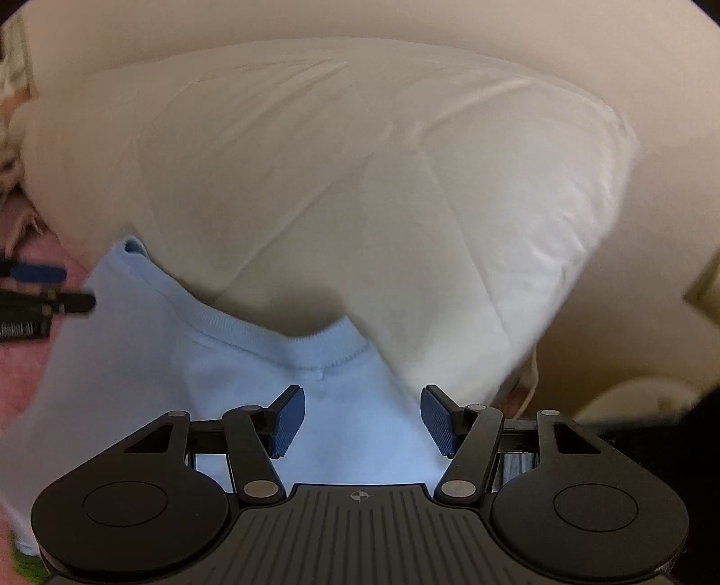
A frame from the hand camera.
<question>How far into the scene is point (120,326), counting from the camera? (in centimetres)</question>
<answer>about 19.8 centimeters</answer>
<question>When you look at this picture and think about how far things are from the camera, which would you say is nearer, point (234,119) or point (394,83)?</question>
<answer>point (394,83)</answer>
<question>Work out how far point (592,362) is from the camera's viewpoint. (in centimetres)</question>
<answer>about 35.3 centimeters</answer>
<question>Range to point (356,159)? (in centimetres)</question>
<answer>about 16.0 centimeters</answer>
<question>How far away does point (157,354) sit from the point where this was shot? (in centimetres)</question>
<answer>about 18.9 centimeters</answer>
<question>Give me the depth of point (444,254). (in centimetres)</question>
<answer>about 16.7 centimeters</answer>
